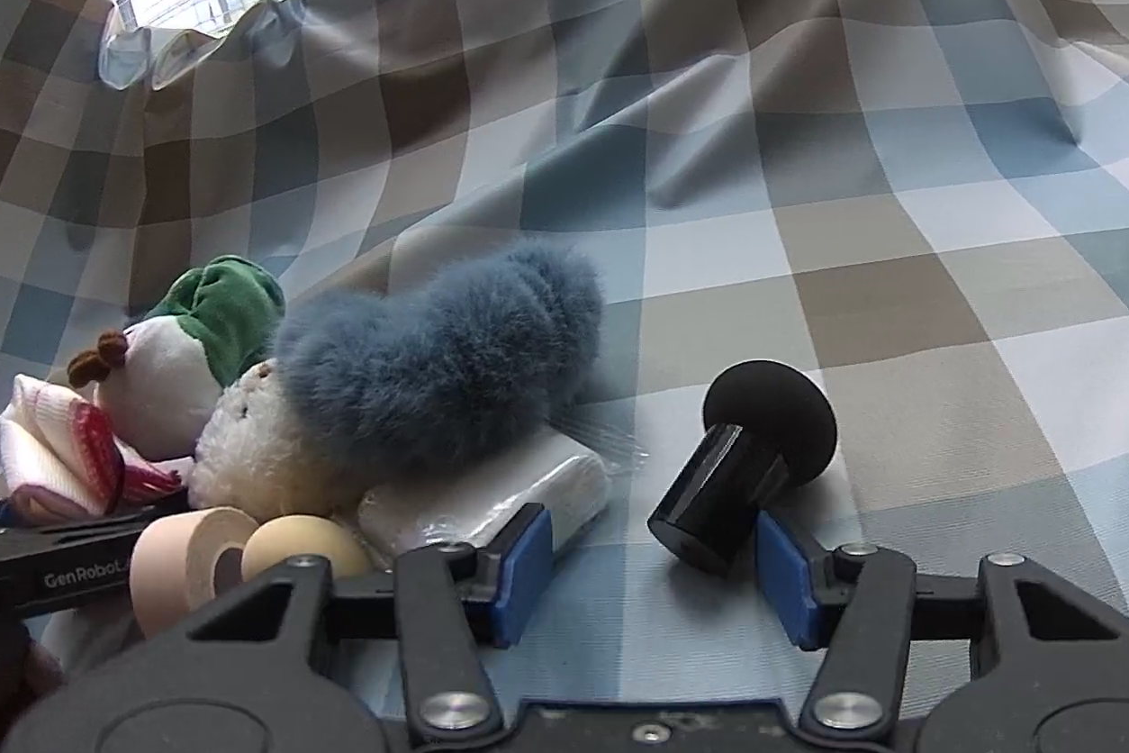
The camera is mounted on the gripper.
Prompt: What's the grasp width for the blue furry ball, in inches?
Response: 1.9 inches

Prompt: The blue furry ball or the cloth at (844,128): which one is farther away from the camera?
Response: the cloth

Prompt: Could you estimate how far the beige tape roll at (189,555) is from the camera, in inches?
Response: 5.3 inches

